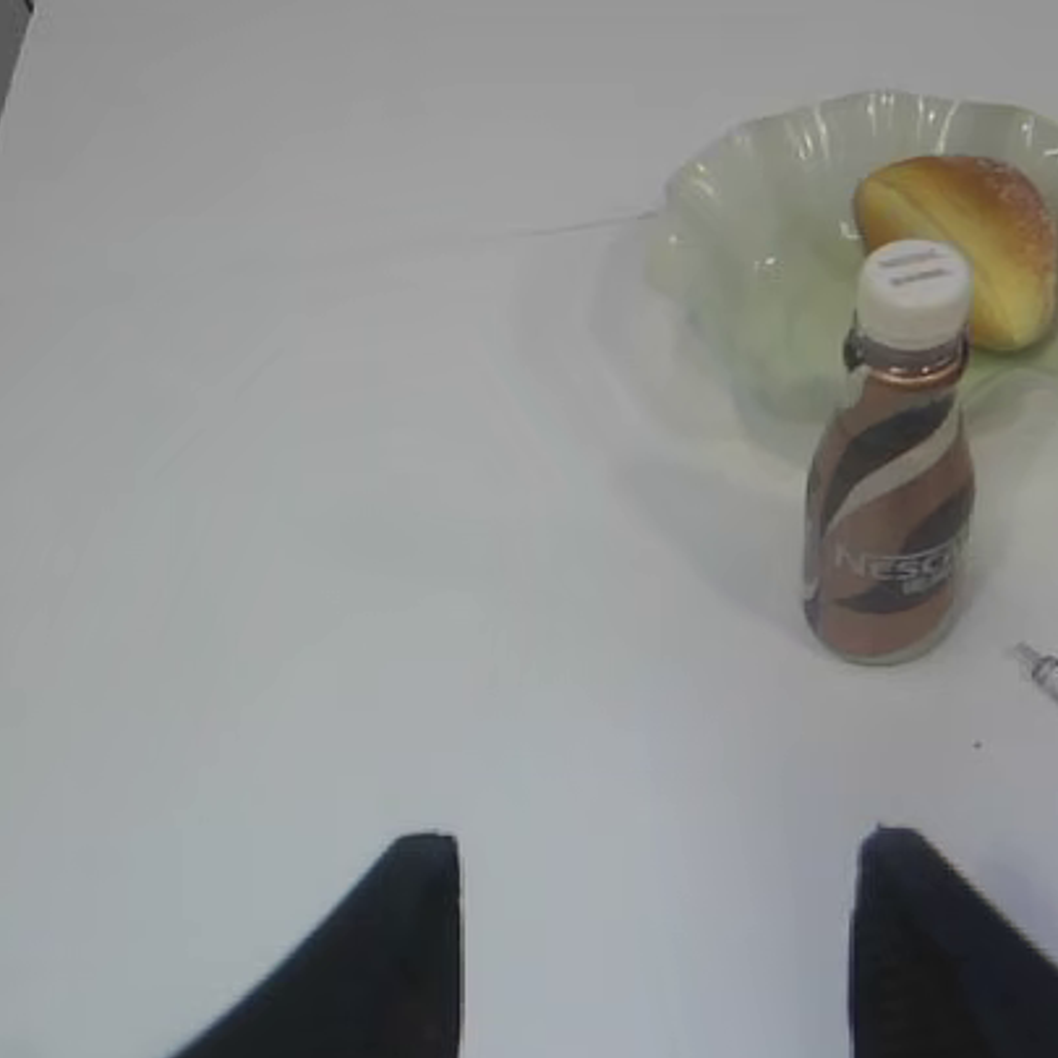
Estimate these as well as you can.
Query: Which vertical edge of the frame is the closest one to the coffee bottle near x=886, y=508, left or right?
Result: right
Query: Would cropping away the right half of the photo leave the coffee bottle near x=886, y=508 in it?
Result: no
